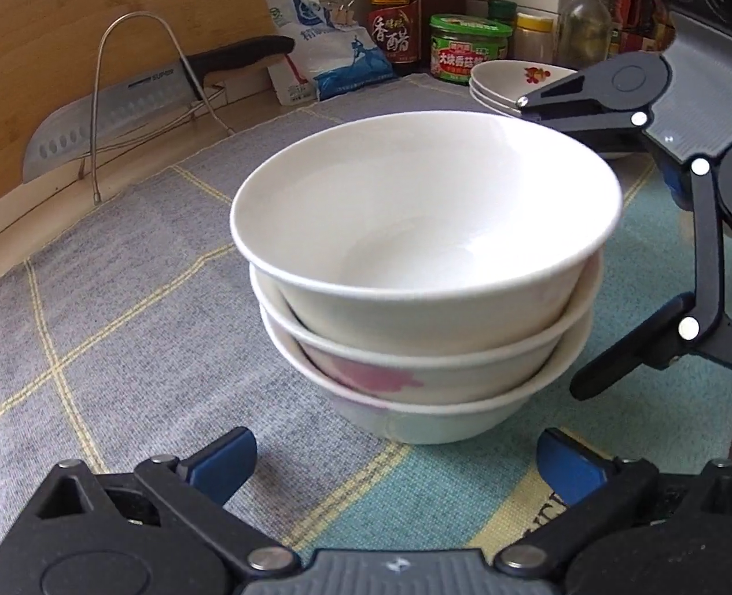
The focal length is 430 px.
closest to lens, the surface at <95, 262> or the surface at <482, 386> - The surface at <482, 386>.
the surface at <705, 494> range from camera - 6.2 centimeters.
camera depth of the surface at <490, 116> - 15.0 centimeters.
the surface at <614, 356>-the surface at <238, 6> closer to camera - The surface at <614, 356>.
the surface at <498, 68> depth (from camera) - 38.4 centimeters.
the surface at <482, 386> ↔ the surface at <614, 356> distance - 6.5 centimeters.
